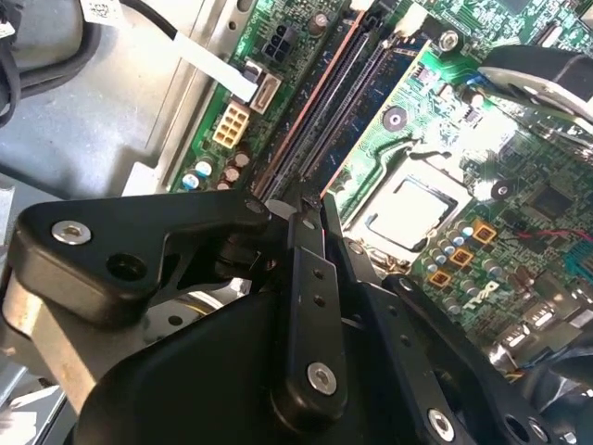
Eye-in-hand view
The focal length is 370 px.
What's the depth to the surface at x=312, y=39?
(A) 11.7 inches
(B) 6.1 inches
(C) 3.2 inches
B
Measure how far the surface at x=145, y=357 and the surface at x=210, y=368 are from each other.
0.4 inches
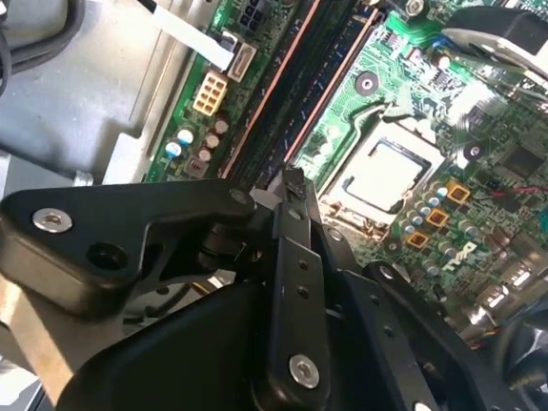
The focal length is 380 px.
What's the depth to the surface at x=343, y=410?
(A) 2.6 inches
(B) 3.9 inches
A
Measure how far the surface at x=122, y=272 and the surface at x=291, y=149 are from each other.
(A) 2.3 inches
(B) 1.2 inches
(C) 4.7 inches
C
